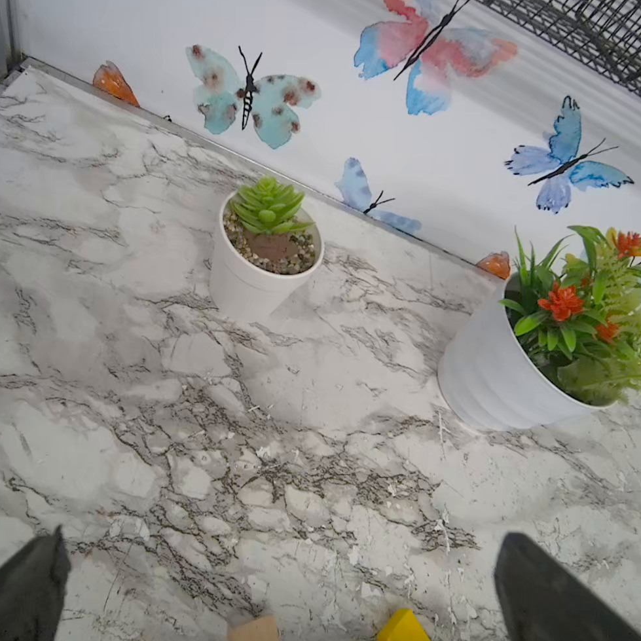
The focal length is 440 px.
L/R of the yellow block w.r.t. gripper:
Right.
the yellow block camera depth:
31 centimetres.
